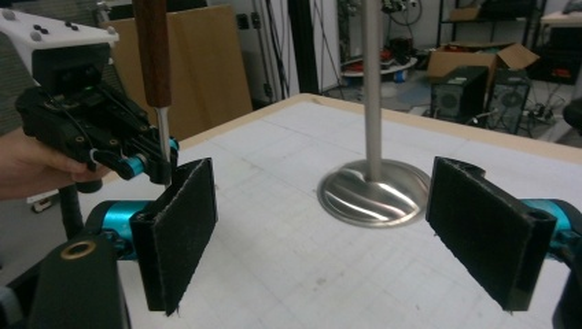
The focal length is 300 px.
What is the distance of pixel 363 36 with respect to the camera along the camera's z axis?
297 mm

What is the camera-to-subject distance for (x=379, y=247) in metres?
0.302

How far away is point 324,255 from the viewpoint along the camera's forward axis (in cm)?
30.3

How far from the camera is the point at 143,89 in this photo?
1810mm

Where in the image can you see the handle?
(153, 52)

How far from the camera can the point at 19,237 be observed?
1.531m

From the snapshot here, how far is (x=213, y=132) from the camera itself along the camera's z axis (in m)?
0.699

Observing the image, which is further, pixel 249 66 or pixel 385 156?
pixel 249 66

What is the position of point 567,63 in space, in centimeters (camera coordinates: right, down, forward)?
(204.6, -74.3, 219.7)

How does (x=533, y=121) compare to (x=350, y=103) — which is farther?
(x=533, y=121)

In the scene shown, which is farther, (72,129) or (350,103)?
(350,103)

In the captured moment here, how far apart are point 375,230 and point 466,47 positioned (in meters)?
2.897

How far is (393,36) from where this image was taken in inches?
139.08

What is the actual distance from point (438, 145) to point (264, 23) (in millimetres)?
1953

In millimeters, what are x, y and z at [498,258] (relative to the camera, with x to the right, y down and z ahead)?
(49, 23, 70)

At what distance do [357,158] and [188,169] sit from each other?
0.395m

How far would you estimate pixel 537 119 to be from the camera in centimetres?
170.6

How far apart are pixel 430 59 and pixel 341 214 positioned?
2725 millimetres
